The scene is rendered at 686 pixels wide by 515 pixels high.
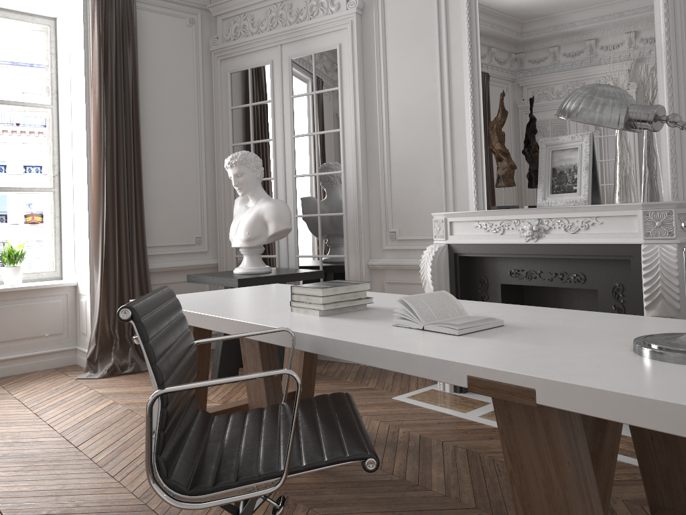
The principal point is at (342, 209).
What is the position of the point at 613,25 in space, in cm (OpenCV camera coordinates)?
(153, -104, 335)

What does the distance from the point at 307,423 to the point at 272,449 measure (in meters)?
0.17

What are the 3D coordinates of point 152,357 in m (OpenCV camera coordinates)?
(-0.43, 0.33, 1.34)

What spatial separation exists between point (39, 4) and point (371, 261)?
11.5 ft

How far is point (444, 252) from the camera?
3.76m

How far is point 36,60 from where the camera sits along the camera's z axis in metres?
7.74

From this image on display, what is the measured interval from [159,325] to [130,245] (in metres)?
3.57

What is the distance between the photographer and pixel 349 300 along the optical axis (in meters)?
2.29

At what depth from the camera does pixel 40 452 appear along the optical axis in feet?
9.77

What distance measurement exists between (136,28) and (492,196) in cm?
327

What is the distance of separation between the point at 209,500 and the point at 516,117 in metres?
3.14

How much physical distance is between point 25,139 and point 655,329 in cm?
785

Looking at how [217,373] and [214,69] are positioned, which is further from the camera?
[214,69]

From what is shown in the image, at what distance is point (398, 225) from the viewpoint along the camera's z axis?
447 centimetres

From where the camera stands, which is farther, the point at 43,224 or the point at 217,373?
the point at 43,224

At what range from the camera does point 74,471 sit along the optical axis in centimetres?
272

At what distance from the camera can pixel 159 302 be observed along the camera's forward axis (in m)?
1.58

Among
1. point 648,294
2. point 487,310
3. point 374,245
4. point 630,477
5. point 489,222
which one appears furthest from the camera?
point 374,245

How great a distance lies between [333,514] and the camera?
2.23 m

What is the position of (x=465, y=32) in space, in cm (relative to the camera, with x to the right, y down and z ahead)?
(85, -123, 413)

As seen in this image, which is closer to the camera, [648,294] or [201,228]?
[648,294]

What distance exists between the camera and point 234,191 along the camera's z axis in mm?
5323

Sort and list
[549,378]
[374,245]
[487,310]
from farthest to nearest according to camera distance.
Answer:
[374,245]
[487,310]
[549,378]
